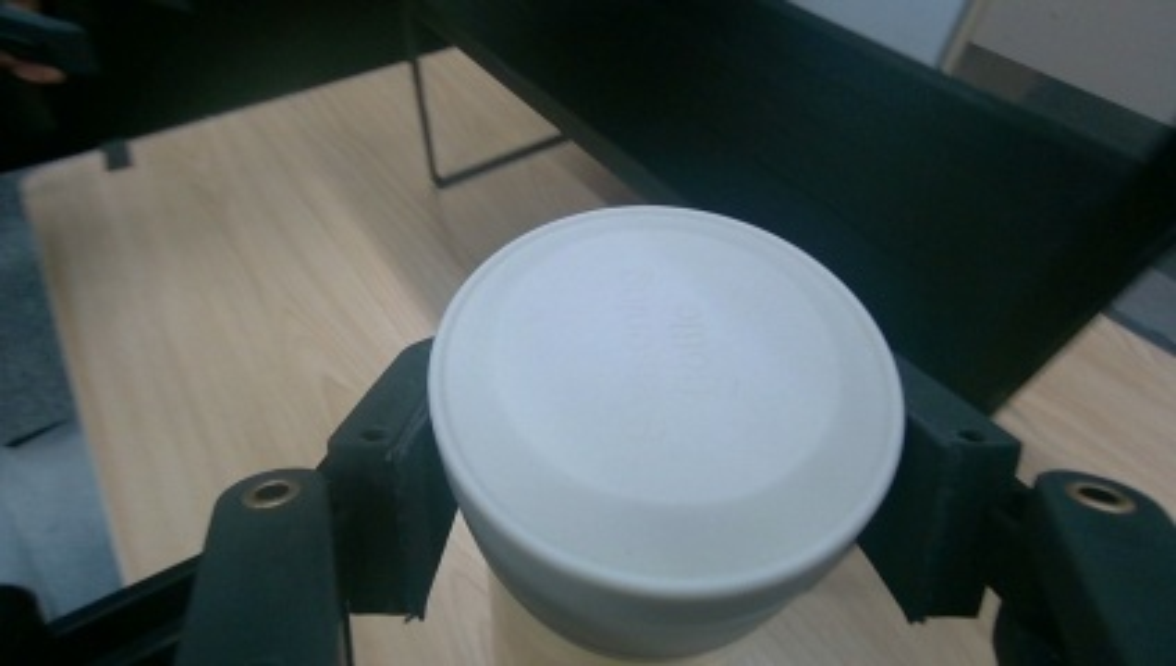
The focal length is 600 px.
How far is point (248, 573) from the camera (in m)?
0.059
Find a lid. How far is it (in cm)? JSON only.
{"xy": [667, 395], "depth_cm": 8.2}
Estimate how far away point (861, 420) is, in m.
0.082
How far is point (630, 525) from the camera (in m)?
0.071
